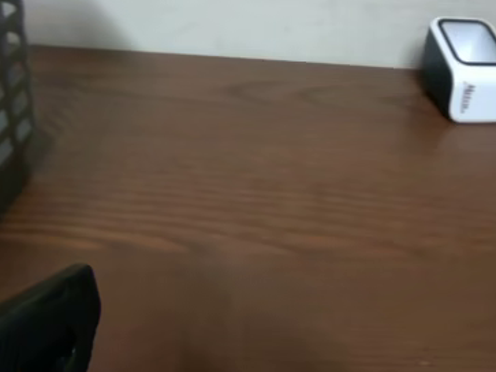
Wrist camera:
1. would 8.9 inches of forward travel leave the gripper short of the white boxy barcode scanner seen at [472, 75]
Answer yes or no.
Yes.
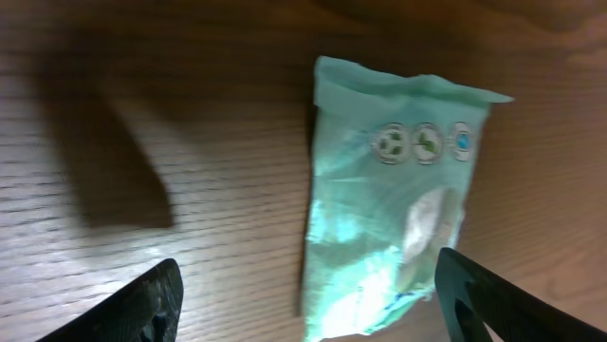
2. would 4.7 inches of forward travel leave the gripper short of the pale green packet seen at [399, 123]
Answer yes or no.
No.
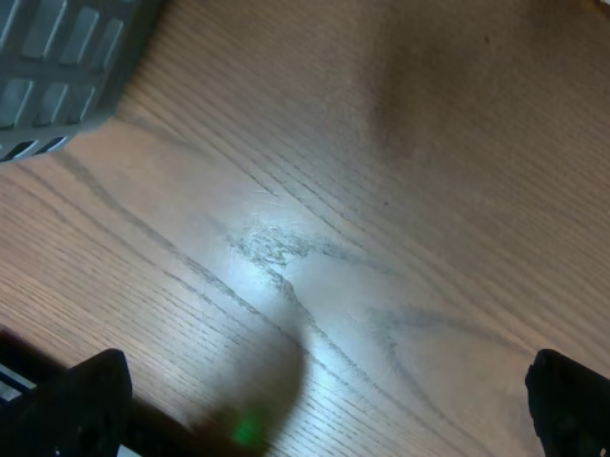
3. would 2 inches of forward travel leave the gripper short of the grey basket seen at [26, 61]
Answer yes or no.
Yes.
